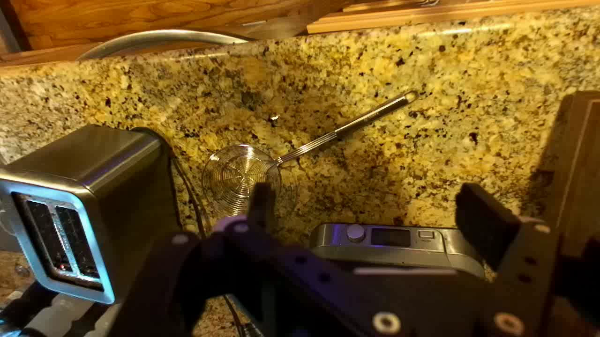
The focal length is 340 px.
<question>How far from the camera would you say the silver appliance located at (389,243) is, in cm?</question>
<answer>58.2 centimeters</answer>
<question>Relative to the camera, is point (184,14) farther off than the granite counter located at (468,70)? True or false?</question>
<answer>true</answer>
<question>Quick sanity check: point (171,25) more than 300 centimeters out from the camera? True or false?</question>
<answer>false</answer>
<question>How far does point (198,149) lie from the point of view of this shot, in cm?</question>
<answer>65.3 centimeters</answer>
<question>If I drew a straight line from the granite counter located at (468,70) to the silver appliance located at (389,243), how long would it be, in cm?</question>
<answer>29.6 centimeters</answer>
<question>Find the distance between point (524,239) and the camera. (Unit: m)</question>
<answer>0.110 meters</answer>
